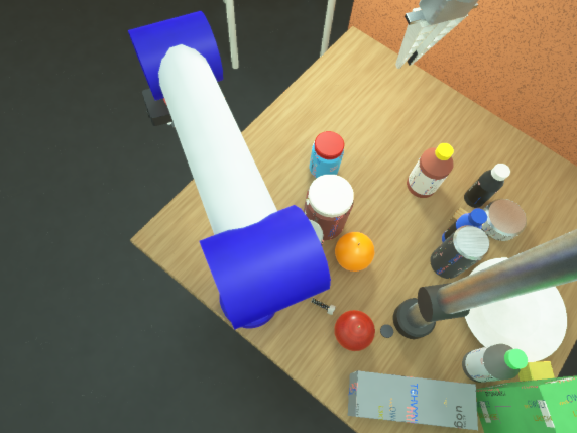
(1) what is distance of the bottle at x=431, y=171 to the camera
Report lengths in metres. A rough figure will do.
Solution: 0.82 m
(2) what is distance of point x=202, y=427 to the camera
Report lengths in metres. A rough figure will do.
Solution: 1.26 m
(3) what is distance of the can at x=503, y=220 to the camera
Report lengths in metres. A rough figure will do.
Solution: 0.85 m
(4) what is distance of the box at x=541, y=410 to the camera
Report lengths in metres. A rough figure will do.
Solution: 0.56 m
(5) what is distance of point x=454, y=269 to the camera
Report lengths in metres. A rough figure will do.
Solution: 0.78 m
